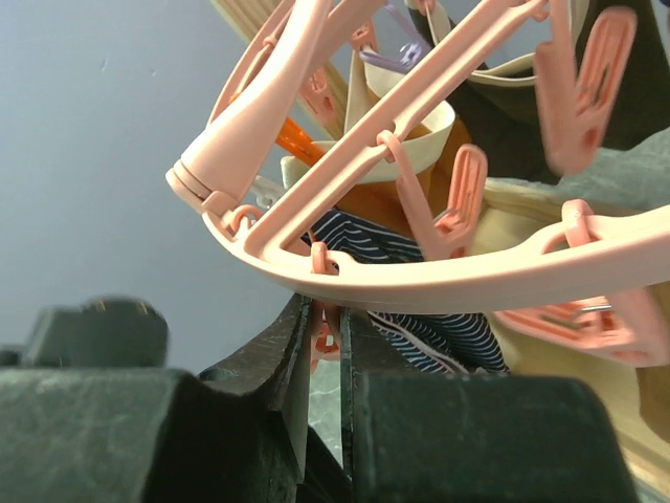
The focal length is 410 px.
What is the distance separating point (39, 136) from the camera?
47.4 centimetres

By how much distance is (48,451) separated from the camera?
3.0 cm

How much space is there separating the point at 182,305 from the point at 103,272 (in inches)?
5.06

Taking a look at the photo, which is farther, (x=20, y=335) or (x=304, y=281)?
(x=20, y=335)

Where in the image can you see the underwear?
(440, 331)

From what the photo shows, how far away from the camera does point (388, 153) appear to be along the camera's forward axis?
131 mm

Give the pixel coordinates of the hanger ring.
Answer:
[418,277]

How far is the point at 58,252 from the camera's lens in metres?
0.539

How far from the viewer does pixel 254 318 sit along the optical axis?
0.724 m

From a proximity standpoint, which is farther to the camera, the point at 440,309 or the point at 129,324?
the point at 129,324

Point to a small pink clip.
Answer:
(330, 337)

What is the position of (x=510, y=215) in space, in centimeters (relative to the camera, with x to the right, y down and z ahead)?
(23.3, -4.7, 57.2)

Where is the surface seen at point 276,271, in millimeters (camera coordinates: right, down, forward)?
(-19, 7, 118)

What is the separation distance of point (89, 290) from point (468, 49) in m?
0.621

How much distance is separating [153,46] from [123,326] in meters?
0.393

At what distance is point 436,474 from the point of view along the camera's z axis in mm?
29

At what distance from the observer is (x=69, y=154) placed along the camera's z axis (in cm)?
49.4

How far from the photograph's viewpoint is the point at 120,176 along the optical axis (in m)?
0.529

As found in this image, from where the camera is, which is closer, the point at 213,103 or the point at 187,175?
the point at 187,175
